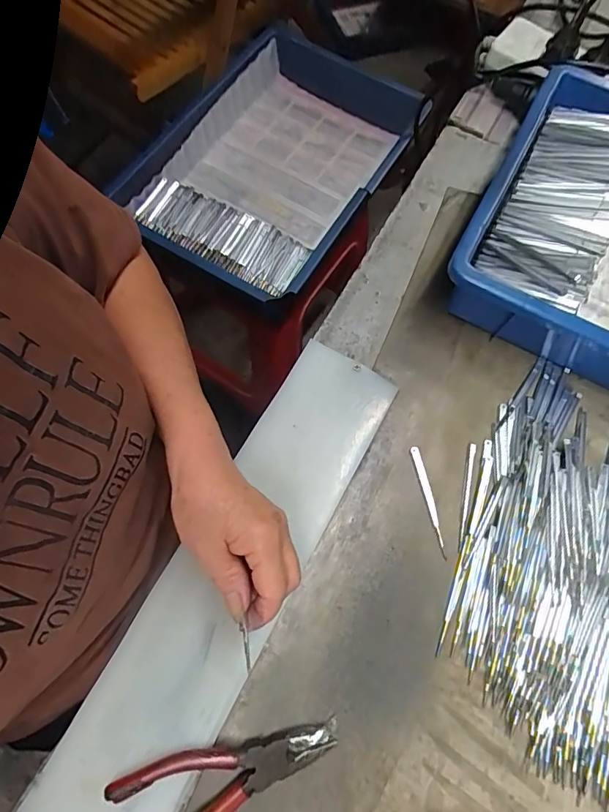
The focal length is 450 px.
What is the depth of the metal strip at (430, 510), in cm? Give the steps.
Endpoints: (413, 446), (446, 558)
Real size ≈ 9.9 cm
Apparent size = √((446 - 413)² + (558 - 446)²) = 117 px
Depth = focal length · real size / apparent size = 450 · 9.9 / 117 = 38.1 cm
